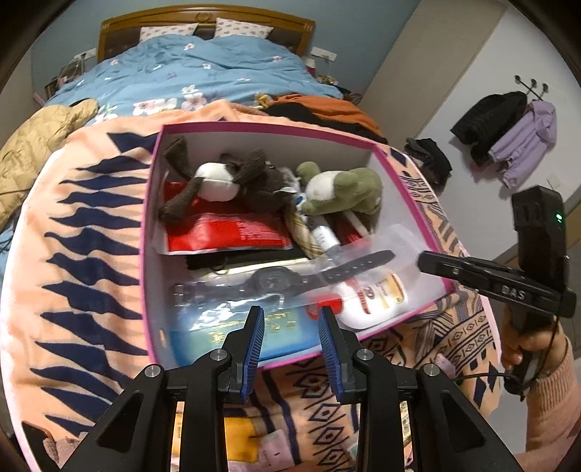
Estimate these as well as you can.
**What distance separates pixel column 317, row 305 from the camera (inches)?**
8.3 in

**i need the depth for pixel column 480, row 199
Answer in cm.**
111.2 cm

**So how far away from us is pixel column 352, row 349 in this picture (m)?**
0.084 m

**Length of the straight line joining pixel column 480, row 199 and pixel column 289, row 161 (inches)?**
62.1 in

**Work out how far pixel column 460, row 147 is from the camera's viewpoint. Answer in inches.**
45.7 in

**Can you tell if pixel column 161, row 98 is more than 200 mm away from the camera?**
yep

